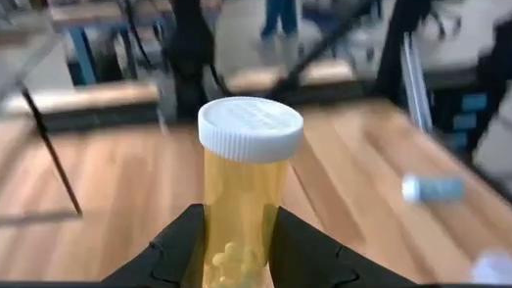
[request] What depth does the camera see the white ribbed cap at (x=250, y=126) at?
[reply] 7.7 cm
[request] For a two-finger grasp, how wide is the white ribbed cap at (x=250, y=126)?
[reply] 2.6 cm
